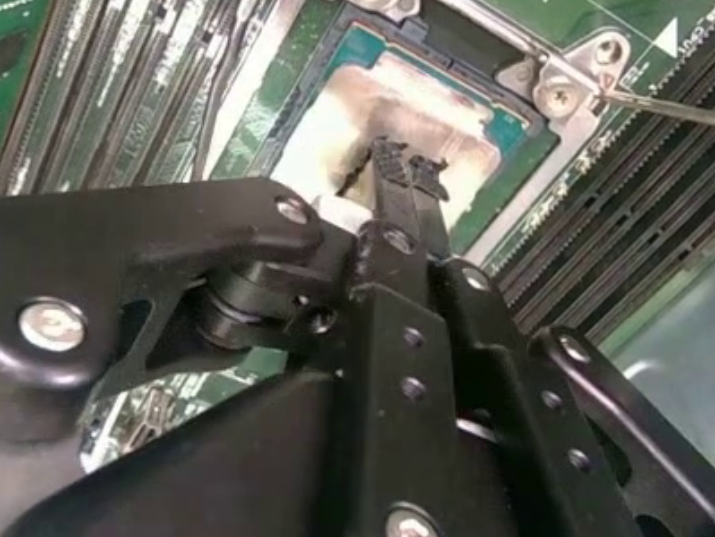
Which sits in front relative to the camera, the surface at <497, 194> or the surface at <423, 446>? surface at <423, 446>
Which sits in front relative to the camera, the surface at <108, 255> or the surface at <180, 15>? surface at <108, 255>
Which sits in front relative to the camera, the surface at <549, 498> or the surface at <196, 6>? surface at <549, 498>
